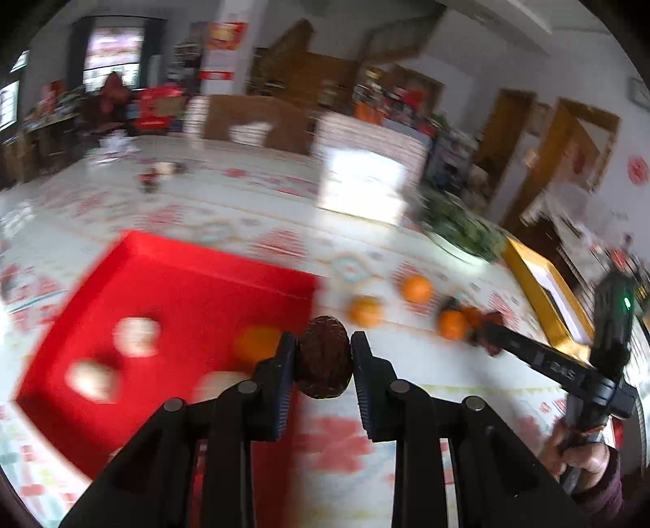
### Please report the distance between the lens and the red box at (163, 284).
It's roughly 21.7 cm from the lens.

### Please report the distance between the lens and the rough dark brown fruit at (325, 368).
It's roughly 10.3 cm from the lens.

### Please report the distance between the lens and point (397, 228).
It's roughly 43.4 cm from the lens.

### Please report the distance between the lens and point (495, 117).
It's roughly 249.9 cm from the lens.

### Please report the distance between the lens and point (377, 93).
It's roughly 222.1 cm from the lens.

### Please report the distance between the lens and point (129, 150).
It's roughly 46.7 cm from the lens.

